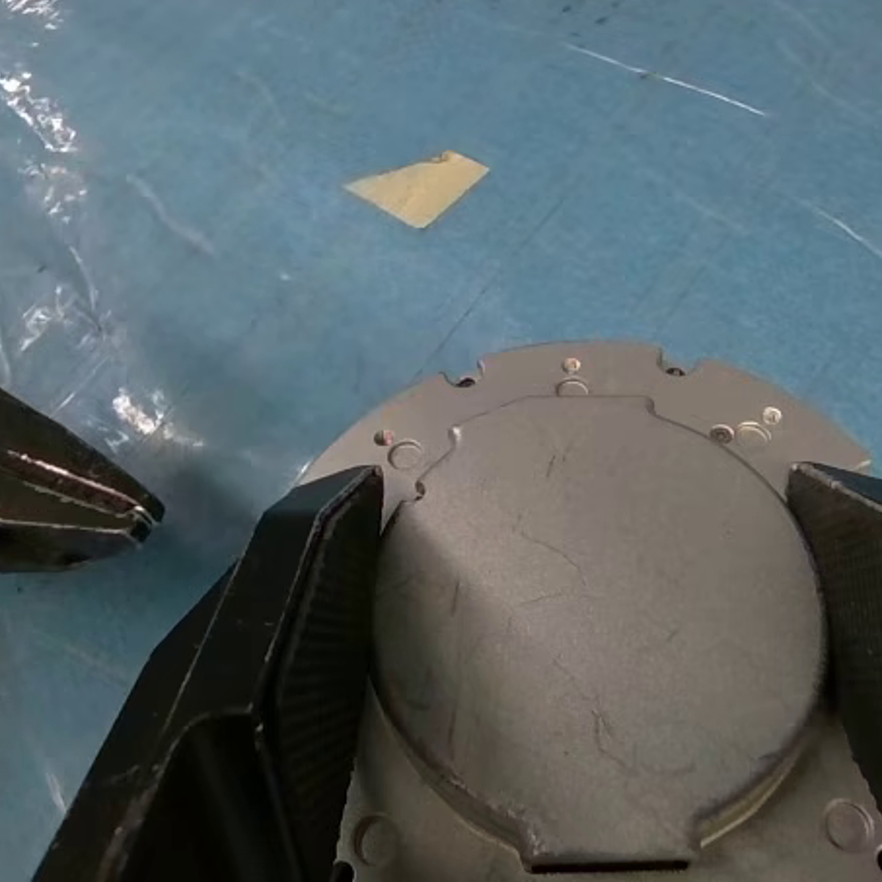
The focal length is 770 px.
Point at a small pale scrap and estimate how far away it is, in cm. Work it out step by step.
Location: (415, 191)
Endpoints: (379, 207), (487, 173)
Apparent size = √((487 - 379)² + (207 - 173)²) = 113 px
True size ≈ 2.9 cm
Distance = focal length × true size / apparent size = 770 × 2.9 / 113 = 19.8 cm
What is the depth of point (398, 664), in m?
0.09
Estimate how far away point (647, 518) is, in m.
0.10
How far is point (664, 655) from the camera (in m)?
0.08
